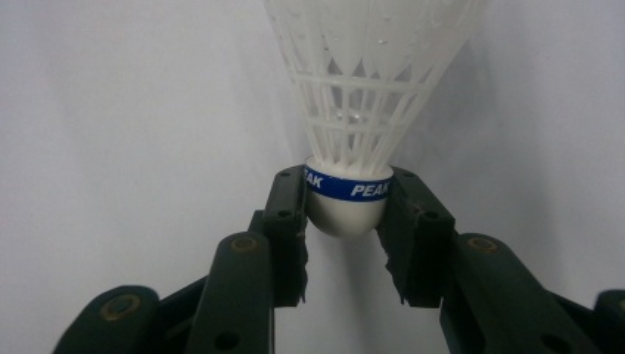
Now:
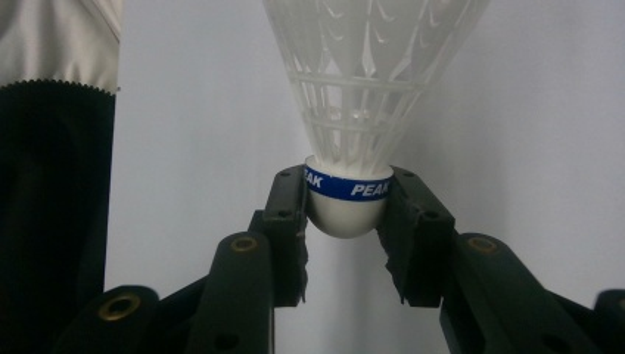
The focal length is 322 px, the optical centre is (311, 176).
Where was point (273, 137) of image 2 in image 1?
[58, 75]
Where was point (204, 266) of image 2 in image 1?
[29, 265]
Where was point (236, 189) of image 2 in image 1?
[35, 159]
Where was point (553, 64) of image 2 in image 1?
out of view
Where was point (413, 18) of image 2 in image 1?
on the gripper
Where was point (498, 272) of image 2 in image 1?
on the gripper
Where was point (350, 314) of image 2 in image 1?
hidden
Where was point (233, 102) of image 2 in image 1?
out of view
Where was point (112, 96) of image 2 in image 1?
out of view
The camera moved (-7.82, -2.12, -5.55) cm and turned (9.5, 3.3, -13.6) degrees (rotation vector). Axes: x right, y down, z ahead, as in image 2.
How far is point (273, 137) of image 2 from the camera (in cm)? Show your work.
Match in image 1: (58, 75)
Lens distortion: small
Without the rotation = (58, 75) rotated by (-9.5, -3.3, 13.6) degrees = (66, 70)
Disparity in x = 66 - 273 = -207 px
Pixels from centre = 66 - 311 = -245 px
Depth = (focal length * move right - pixels from centre * move ahead) / disparity = (322 * (-7.82) - (-245) * (-5.55)) / (-207) = (-2518.04 - 1359.75) / (-207) = -3877.79 / (-207) = 18.7 cm
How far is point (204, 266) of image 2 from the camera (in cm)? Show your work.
Match in image 1: (29, 265)
Lens distortion: small
Without the rotation = (29, 265) rotated by (-9.5, -3.3, 13.6) degrees = (-41, 252)
Disparity in x = -41 - 204 = -245 px
Pixels from centre = -41 - 311 = -352 px
Depth = (focal length * move right - pixels from centre * move ahead) / disparity = (322 * (-7.82) - (-352) * (-5.55)) / (-245) = (-2518.04 - 1953.6) / (-245) = -4471.64 / (-245) = 18.3 cm
